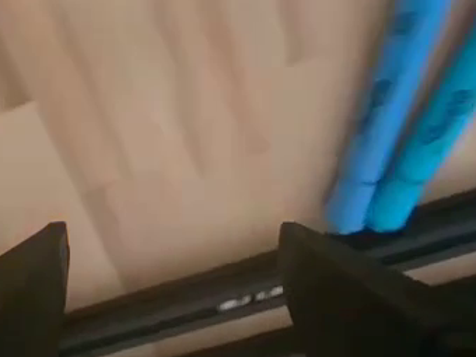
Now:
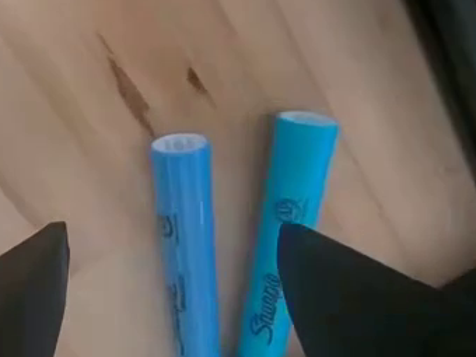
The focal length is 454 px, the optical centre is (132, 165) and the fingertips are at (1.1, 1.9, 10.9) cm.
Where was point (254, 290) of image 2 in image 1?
[434, 104]
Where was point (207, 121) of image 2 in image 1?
out of view
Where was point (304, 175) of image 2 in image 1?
out of view
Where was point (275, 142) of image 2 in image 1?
out of view
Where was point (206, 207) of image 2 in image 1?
[441, 13]
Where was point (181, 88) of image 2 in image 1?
out of view
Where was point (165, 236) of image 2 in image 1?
[394, 34]
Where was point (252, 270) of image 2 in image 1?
[438, 88]
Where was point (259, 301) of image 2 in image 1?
[439, 114]
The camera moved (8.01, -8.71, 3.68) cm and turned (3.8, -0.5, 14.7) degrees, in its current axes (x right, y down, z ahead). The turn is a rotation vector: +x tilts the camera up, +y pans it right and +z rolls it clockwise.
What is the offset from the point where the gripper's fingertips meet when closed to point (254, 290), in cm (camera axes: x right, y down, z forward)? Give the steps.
Match in image 1: (434, 104)
Lens distortion: small
Without the rotation = (434, 104) rotated by (-3.8, 0.5, -14.7) degrees = (415, 59)
Disparity in y = 59 - 290 = -231 px
Pixels from centre = 59 - 165 = -106 px
Depth = (focal length * move down - pixels from centre * move ahead) / disparity = (454 * (-8.71) - (-106) * 3.68) / (-231) = (-3954.34 - (-390.08)) / (-231) = -3564.26 / (-231) = 15.4 cm
Right of the camera = (x - centre x) * depth / focal length = (254 - 132) * 15.4 / 454 = 4.1 cm
Down from the camera = (y - centre y) * depth / focal length = (290 - 165) * 15.4 / 454 = 4.2 cm
From the fingertips = (right, down, depth) - fingertips = (4.1, 4.2, 15.4) - (1.1, 1.9, 10.9) = (3.0, 2.3, 4.5) cm
Would closing now pinch that exact spot? no
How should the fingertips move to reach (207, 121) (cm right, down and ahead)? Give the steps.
Match in image 1: out of view, so can't triangulate
Estimated depth ~ 14.2 cm
Right of the camera = (x - centre x) * depth / focal length = (207 - 132) * 14.2 / 454 = 2.3 cm
Down from the camera = (y - centre y) * depth / focal length = (121 - 165) * 14.2 / 454 = -1.4 cm
From the fingertips = (right, down, depth) - fingertips = (2.3, -1.4, 14.2) - (1.1, 1.9, 10.9) = (1.2, -3.3, 3.3) cm
Would closing now pinch that exact spot? no
